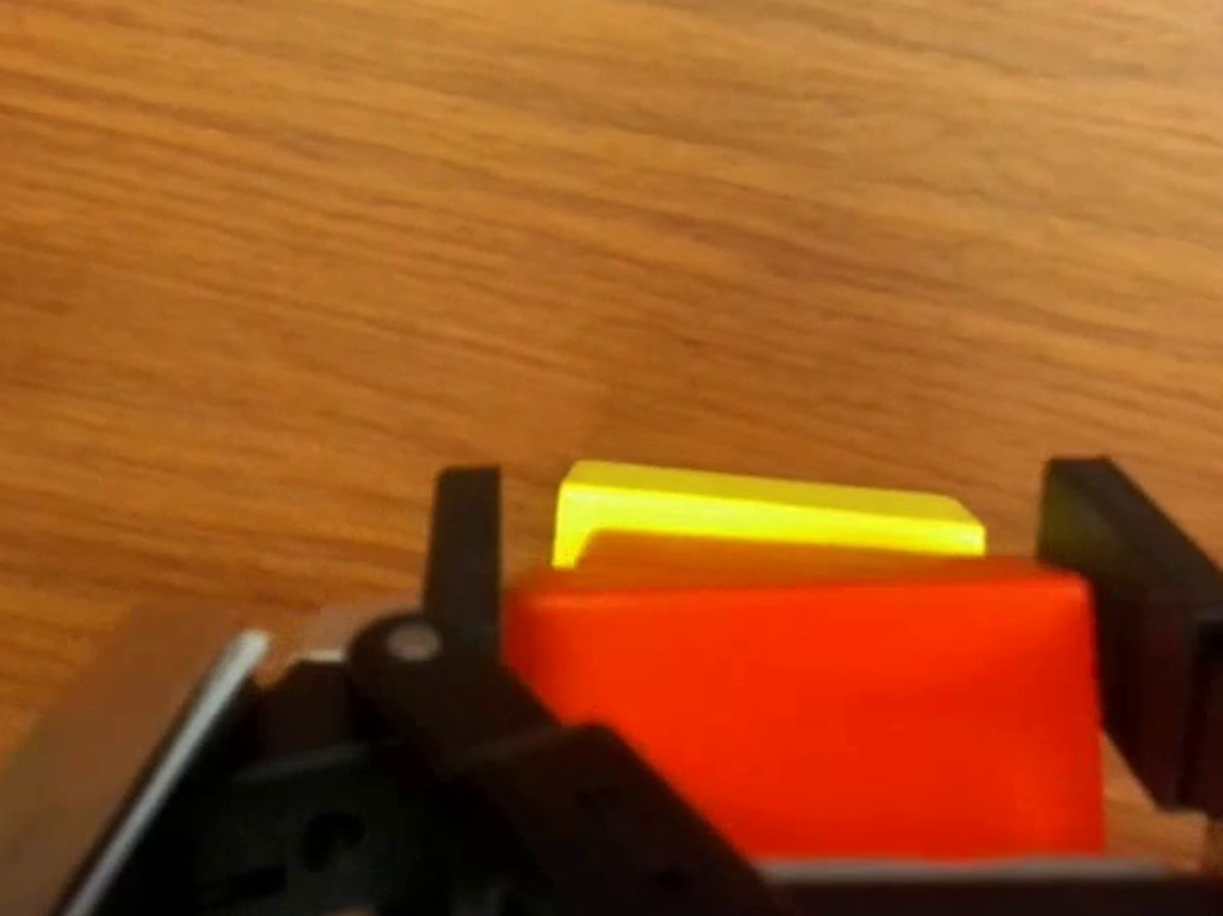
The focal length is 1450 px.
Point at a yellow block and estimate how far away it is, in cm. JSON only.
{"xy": [751, 507], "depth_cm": 20.7}
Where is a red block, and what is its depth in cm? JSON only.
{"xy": [861, 717], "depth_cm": 14.7}
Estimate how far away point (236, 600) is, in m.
0.248
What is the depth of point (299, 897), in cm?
11.7
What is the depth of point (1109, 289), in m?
0.227
